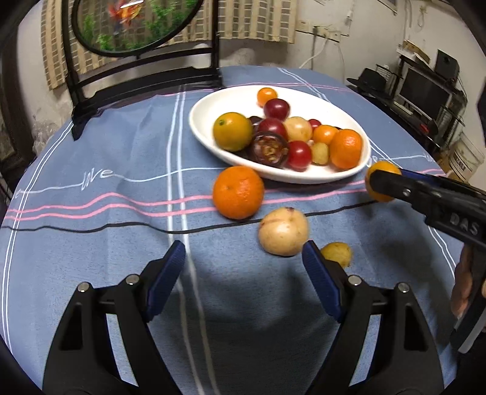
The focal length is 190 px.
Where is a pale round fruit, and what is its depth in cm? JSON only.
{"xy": [284, 231], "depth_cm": 13.1}
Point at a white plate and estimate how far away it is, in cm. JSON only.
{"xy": [206, 106], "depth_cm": 25.8}
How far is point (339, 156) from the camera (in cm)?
17.7
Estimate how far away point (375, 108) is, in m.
0.38
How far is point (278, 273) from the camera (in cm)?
13.4
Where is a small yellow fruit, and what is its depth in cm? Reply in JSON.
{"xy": [337, 253], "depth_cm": 12.4}
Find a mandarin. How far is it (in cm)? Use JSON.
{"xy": [237, 192], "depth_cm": 14.5}
